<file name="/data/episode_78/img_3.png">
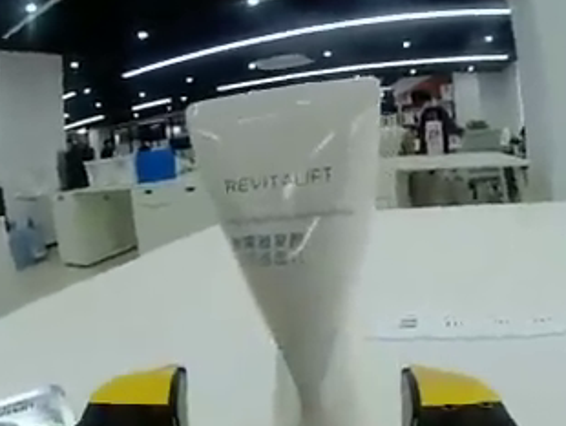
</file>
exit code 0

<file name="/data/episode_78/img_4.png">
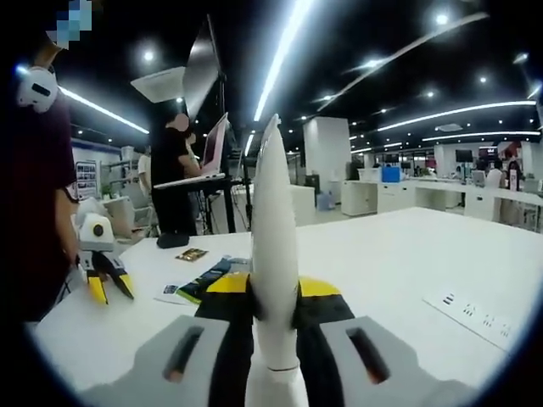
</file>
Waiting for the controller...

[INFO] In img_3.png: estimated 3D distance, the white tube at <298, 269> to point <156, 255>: 61.2 centimetres
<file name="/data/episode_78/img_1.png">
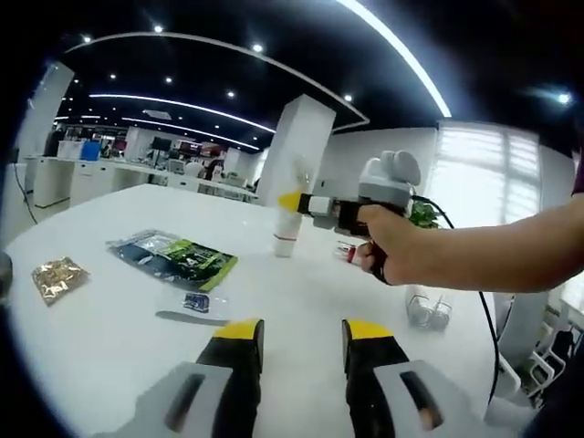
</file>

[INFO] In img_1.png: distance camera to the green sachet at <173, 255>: 19.5 centimetres
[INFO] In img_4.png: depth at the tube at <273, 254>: 8.4 centimetres
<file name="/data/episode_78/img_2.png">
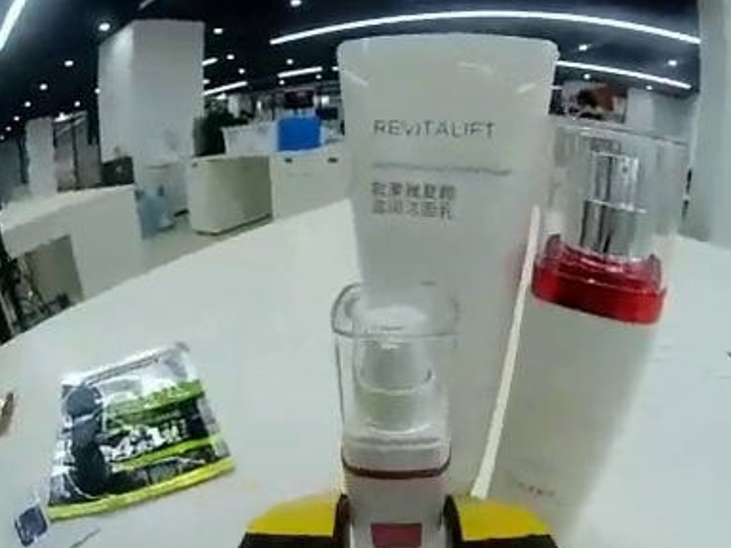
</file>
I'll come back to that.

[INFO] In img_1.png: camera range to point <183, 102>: 344.8 centimetres
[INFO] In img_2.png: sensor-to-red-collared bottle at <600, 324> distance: 8.7 centimetres
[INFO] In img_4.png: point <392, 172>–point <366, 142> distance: 316.3 centimetres
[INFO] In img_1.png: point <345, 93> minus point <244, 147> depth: -284.9 centimetres
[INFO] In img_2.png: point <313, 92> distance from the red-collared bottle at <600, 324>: 536.0 centimetres
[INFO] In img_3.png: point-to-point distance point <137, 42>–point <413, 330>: 538.0 centimetres
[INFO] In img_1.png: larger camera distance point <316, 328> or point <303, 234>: Point <303, 234>
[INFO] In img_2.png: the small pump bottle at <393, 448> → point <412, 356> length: 2.2 centimetres
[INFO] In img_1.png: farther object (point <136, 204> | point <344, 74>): Point <344, 74>
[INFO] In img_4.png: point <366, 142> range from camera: 502.2 centimetres
